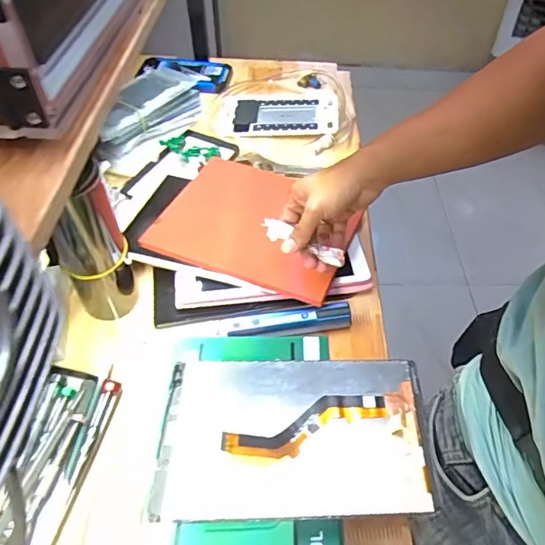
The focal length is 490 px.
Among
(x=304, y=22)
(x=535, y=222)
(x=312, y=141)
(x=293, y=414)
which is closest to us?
(x=293, y=414)

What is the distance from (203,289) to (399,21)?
1790 mm

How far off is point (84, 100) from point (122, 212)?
1.090ft

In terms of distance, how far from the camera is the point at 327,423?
0.393m

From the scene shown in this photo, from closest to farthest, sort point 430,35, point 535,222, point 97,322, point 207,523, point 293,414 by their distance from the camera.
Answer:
point 207,523 → point 293,414 → point 97,322 → point 535,222 → point 430,35

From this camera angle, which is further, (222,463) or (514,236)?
(514,236)

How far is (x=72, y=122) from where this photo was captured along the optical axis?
34.7 centimetres

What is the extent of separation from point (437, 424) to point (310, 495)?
150 millimetres

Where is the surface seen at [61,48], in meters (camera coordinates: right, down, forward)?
(-0.149, -0.160, 0.351)

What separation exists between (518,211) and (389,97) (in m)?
0.821

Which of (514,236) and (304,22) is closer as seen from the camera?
(514,236)

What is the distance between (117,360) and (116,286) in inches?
3.91

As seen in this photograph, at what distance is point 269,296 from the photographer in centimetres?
60.5

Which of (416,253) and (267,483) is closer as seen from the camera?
(267,483)

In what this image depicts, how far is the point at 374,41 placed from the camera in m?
1.971

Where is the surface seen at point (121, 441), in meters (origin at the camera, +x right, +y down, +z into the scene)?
(-0.140, 0.156, 0.502)

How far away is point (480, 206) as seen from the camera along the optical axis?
137.9 centimetres

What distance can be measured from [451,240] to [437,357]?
35.0 cm

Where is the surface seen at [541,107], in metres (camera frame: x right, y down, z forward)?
(0.225, -0.138, 0.381)

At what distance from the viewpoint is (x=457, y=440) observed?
0.413 metres

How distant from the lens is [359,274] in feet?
2.018

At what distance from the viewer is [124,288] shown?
24.34 inches

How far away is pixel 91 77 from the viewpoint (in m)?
0.385
